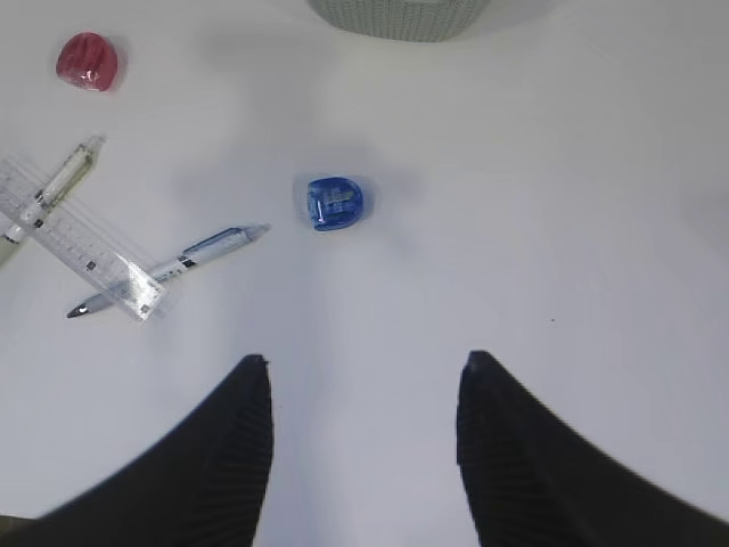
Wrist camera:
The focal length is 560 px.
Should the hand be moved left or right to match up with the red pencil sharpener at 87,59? left
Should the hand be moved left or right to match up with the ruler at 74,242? left
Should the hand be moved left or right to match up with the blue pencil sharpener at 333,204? left
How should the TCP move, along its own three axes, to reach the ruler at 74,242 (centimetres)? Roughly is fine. 20 left, then 9 down, then 28 forward
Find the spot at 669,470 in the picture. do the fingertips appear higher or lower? higher
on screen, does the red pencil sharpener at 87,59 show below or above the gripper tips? above
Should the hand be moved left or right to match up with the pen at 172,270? left
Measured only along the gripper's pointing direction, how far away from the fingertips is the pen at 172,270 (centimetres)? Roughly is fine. 26
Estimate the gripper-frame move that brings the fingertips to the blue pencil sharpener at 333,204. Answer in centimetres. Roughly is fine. 1 left, then 6 down, then 28 forward
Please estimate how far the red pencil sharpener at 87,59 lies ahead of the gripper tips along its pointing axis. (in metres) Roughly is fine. 0.34
